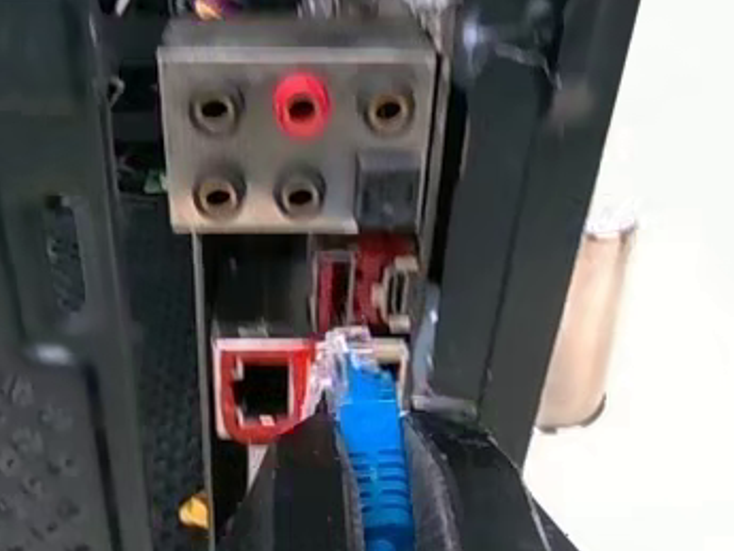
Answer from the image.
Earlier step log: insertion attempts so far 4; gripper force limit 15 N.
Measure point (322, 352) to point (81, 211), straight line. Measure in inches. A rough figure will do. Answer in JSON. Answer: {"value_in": 2}
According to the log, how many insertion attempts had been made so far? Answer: 4 attempts
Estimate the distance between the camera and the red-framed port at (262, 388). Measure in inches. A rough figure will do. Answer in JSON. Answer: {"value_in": 6}
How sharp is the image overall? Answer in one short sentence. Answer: The image is rather soft and blurry, with little fine detail.
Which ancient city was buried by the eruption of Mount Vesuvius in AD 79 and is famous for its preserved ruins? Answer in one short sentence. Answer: The city was Pompeii.
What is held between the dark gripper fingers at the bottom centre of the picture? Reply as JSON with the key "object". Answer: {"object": "blue network cable plug"}
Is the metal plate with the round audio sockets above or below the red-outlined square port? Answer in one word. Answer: Above
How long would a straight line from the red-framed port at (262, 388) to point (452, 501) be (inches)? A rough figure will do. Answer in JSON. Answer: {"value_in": 3}
